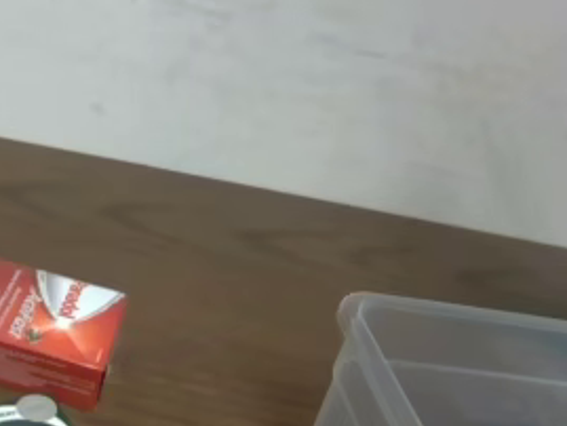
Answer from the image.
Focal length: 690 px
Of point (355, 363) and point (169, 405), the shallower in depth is point (355, 363).
